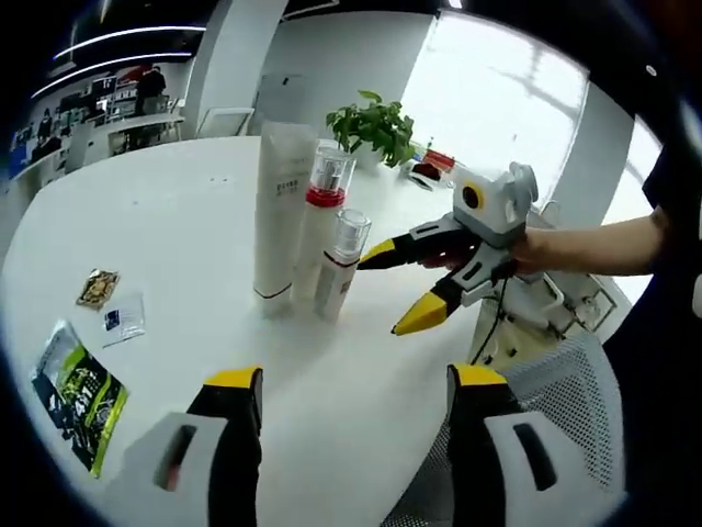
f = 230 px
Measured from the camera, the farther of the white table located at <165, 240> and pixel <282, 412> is the white table located at <165, 240>.
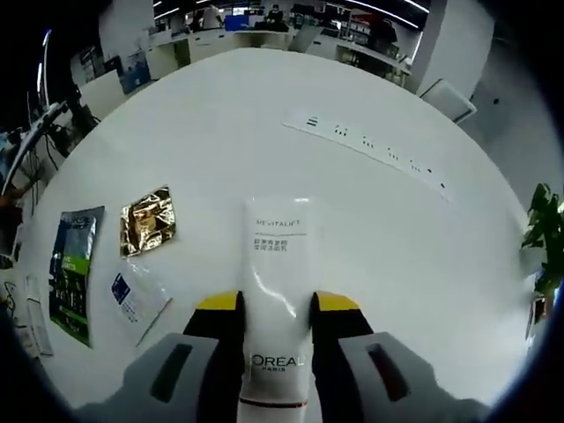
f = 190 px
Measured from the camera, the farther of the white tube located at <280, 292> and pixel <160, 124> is pixel <160, 124>.
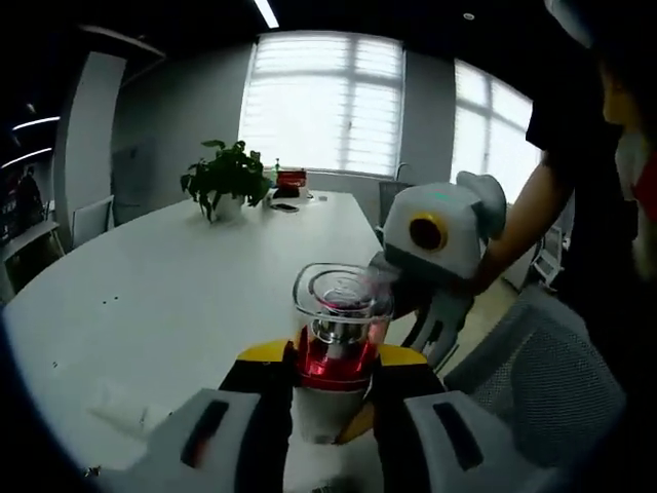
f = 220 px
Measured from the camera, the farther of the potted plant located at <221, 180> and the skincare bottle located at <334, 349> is the potted plant.
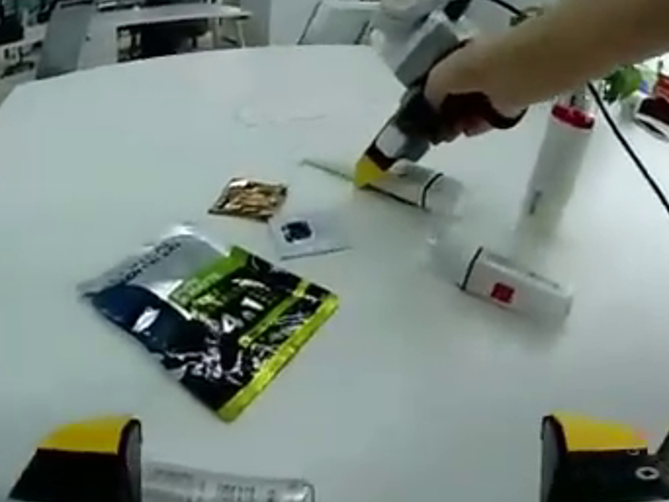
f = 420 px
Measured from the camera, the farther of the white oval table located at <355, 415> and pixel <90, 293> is pixel <90, 293>.
